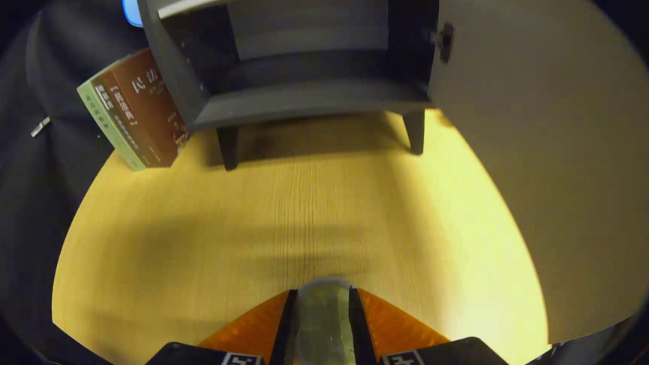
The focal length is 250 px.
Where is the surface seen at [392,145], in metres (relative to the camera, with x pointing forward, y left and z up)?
(0.390, -0.112, 0.071)

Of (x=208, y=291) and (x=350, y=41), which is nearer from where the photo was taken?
(x=208, y=291)

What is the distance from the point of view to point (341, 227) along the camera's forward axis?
0.930 feet

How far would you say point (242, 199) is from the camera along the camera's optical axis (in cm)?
33.0

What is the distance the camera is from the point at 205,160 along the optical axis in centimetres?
40.7

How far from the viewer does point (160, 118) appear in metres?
0.361

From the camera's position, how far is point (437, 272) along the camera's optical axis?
22.7 cm

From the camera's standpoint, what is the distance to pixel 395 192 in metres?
0.315

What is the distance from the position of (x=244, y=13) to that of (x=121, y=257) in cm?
58.6

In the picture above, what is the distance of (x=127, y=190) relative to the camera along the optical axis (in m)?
0.371

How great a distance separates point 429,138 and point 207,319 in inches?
17.67

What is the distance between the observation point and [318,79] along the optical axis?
34.2cm

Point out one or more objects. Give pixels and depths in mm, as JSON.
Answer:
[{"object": "wooden table", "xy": [199, 242], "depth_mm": 280}]

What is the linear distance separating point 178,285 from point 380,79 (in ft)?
1.385

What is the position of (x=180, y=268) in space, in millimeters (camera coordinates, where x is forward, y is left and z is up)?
(251, 180, -121)

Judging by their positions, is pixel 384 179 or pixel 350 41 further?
pixel 350 41

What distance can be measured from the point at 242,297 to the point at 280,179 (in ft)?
0.636

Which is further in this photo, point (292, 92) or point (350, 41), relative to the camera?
point (350, 41)
